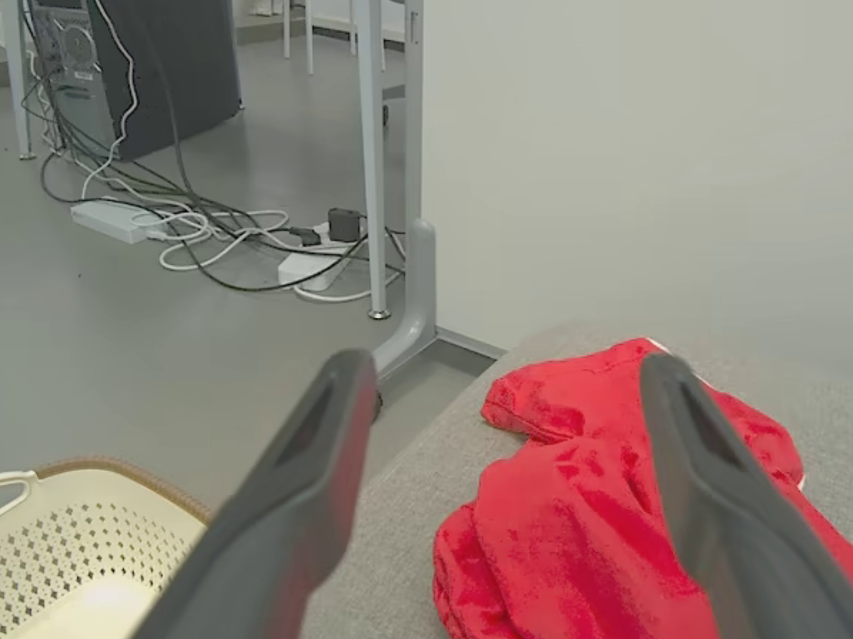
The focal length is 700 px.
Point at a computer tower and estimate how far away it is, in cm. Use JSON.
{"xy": [170, 20], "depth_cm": 161.0}
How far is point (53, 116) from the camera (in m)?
1.61
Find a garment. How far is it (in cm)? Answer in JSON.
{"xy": [576, 615], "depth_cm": 25.9}
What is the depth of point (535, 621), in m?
0.26
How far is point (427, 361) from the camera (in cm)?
107.5
